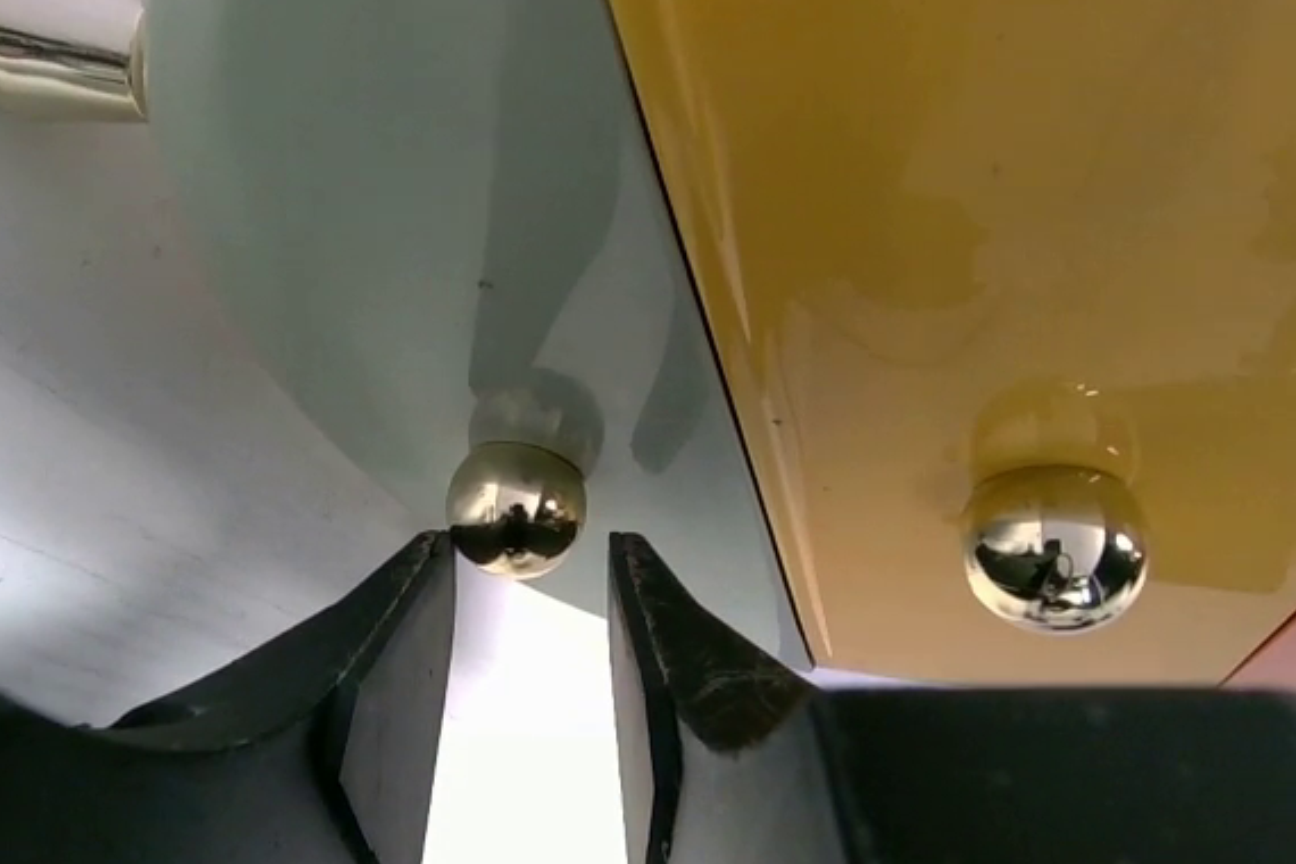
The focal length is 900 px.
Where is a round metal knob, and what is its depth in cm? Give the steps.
Position in the image: (1056, 533)
Opposite edges: (1056, 467), (1056, 633)
Apparent size = 633 - 467 = 166 px
Real size ≈ 2.2 cm
Depth = focal length × real size / apparent size = 900 × 2.2 / 166 = 11.9 cm
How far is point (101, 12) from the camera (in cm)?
11.6
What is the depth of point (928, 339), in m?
0.099
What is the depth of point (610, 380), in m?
0.121
